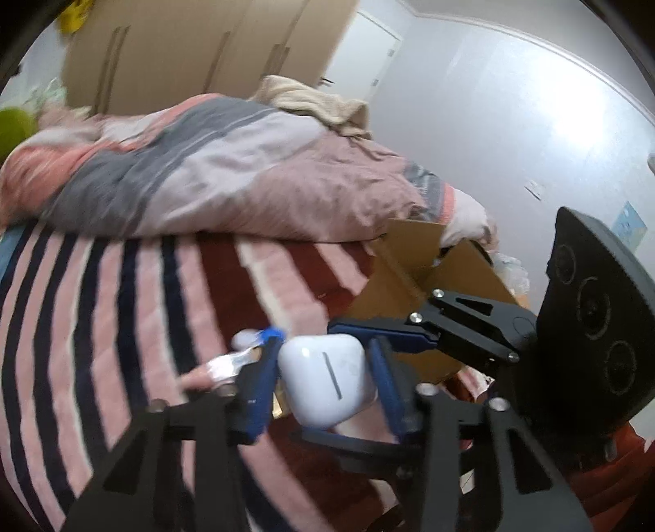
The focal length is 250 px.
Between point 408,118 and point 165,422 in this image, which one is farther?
point 408,118

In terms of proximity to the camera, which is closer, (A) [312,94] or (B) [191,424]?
(B) [191,424]

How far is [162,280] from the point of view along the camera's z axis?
11.88 inches

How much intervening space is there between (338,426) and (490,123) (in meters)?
2.367

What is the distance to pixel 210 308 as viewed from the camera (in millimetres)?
298

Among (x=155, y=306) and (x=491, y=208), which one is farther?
(x=491, y=208)

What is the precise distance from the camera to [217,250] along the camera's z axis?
38.7cm

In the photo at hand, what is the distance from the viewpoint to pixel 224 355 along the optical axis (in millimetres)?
249

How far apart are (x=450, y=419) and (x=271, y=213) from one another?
16.16 inches

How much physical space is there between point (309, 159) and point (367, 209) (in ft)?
0.621

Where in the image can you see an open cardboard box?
[414, 282]

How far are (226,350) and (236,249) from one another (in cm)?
19.6

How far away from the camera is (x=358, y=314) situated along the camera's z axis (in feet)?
1.109

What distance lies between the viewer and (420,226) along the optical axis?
315 millimetres

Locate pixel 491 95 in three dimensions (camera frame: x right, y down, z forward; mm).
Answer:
(1432, -1581, 1383)

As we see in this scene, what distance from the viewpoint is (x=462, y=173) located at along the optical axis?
1825 mm

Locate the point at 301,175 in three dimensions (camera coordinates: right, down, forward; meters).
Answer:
(-0.048, -0.199, 0.460)

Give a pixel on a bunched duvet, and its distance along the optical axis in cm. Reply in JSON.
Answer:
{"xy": [229, 172], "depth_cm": 38.8}

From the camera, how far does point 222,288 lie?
0.329 metres
